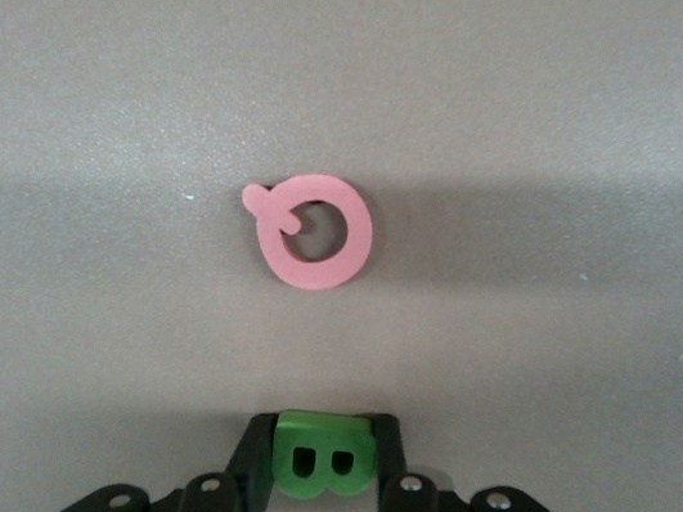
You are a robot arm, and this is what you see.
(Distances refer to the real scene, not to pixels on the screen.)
* **spatial distance the spot at (118, 196) to the spot at (268, 277):** 5.0 centimetres.
* **spatial distance the spot at (131, 426) to the spot at (160, 98):** 10.2 centimetres.
* **spatial distance the spot at (497, 124) to the spot at (500, 365):** 7.2 centimetres.
* **the spot at (497, 124) depth:** 14.3 centimetres.
* **camera depth of the spot at (500, 365):** 15.1 centimetres.
